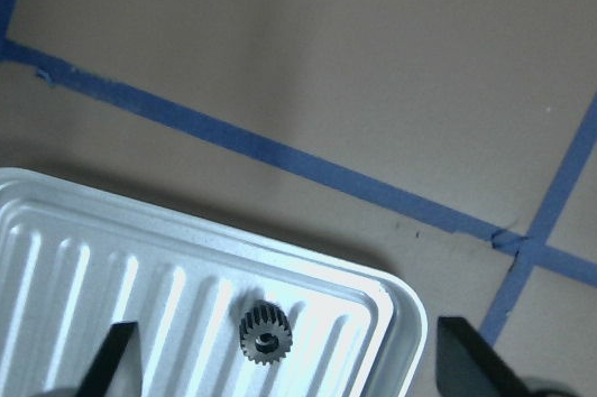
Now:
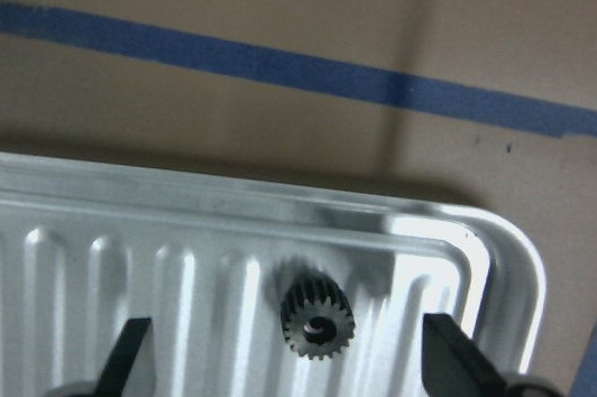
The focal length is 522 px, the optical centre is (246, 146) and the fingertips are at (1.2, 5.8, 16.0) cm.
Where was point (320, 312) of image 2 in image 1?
[270, 330]
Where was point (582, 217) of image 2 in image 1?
[460, 289]
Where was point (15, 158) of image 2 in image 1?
[69, 185]
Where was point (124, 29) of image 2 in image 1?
[167, 107]
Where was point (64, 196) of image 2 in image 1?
[96, 216]
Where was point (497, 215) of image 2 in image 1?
[402, 280]
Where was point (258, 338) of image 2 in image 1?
[219, 343]
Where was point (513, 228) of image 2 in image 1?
[411, 291]
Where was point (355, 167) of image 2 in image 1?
[310, 229]
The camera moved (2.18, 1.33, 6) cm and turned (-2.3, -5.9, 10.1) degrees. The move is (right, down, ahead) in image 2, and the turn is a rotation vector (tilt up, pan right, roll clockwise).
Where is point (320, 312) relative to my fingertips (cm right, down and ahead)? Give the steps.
In image 1: (270, 330)
Lens distortion: small
Without the rotation = (270, 330) rotated by (2.3, 5.9, -10.1) degrees = (354, 297)
Parallax in x = 354 - 320 = 34 px
Pixels from centre = 354 - 246 = 108 px
Depth = (focal length * move right - pixels from centre * move ahead) / parallax = (522 * 2.18 - 108 * 6) / 34 = (1137.96 - 648) / 34 = 489.96 / 34 = 14.4 cm
Right of the camera = (x - centre x) * depth / focal length = (320 - 246) * 14.4 / 522 = 2.0 cm
Down from the camera = (y - centre y) * depth / focal length = (312 - 146) * 14.4 / 522 = 4.6 cm
Offset = (right, down, depth) - fingertips = (2.0, 4.6, 14.4) - (1.2, 5.8, 16.0) = (0.8, -1.2, -1.6) cm
Between the fingers? maybe
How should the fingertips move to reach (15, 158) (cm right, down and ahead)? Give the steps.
In image 1: (69, 185)
Lens distortion: small
Without the rotation = (69, 185) rotated by (2.3, 5.9, -10.1) degrees = (135, 188)
Parallax in x = 135 - 15 = 120 px
Pixels from centre = 135 - 246 = -111 px
Depth = (focal length * move right - pixels from centre * move ahead) / parallax = (522 * 2.18 - (-111) * 6) / 120 = (1137.96 - (-666)) / 120 = 1803.96 / 120 = 15.0 cm
Right of the camera = (x - centre x) * depth / focal length = (15 - 246) * 15.0 / 522 = -6.6 cm
Down from the camera = (y - centre y) * depth / focal length = (158 - 146) * 15.0 / 522 = 0.3 cm
Offset = (right, down, depth) - fingertips = (-6.6, 0.3, 15.0) - (1.2, 5.8, 16.0) = (-7.8, -5.5, -1.0) cm
Between the fingers? no
